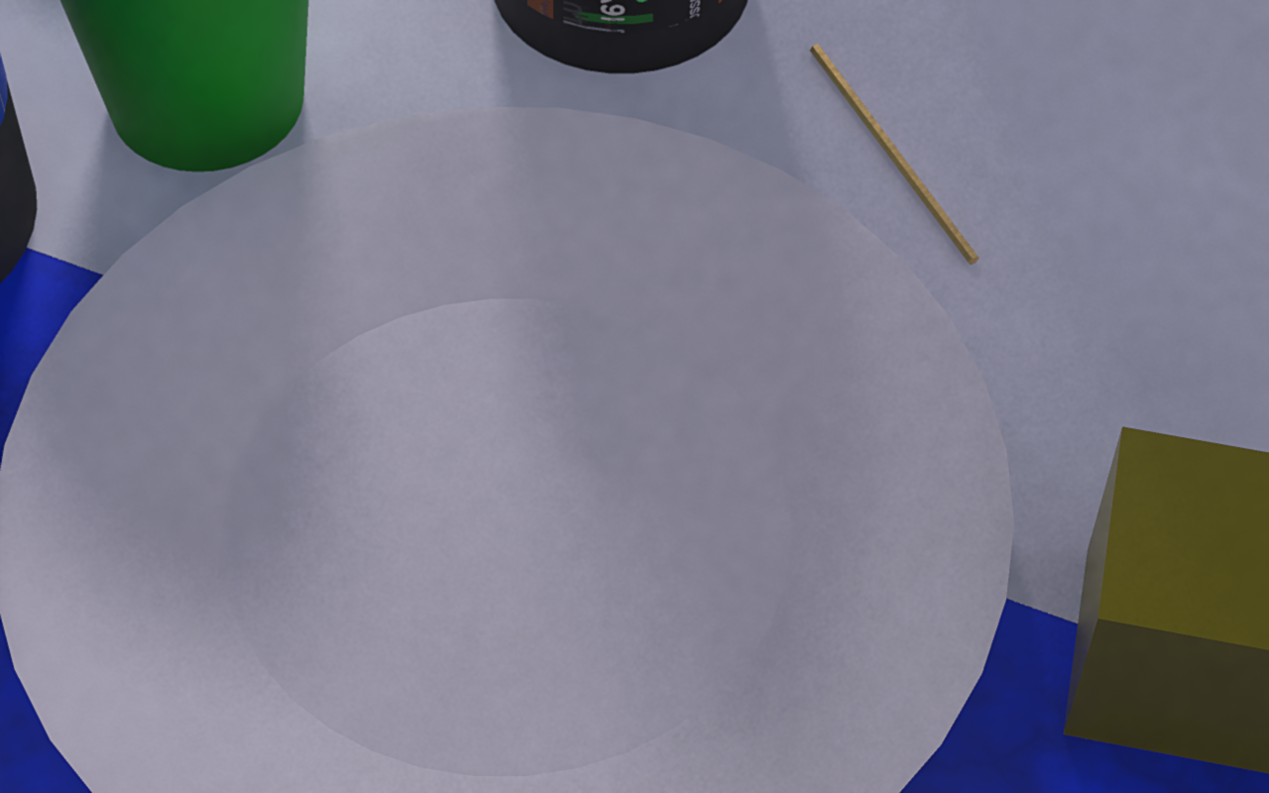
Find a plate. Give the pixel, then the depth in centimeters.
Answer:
(505,480), 58.3 centimeters

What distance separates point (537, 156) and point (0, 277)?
0.131 metres

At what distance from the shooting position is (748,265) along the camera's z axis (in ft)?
2.000

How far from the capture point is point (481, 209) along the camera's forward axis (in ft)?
2.033

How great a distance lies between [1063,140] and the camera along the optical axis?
2.132 feet

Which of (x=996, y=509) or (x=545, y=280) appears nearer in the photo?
(x=996, y=509)

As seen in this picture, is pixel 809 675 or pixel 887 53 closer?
pixel 809 675

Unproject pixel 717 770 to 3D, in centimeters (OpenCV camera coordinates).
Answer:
(1.7, 7.7, 53.5)

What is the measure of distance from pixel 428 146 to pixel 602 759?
164mm

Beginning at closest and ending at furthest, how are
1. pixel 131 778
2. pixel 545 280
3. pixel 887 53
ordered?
1. pixel 131 778
2. pixel 545 280
3. pixel 887 53

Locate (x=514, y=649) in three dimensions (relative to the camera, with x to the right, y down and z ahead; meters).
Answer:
(-0.026, 0.054, 0.558)

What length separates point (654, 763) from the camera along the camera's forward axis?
1.770 feet

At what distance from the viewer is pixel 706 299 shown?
608mm

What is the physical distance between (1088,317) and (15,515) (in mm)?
251

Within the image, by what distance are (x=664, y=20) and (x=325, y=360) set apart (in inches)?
4.92

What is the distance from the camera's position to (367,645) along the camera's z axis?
0.558m

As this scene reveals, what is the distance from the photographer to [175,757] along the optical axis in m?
0.530

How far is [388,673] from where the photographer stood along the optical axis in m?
0.554
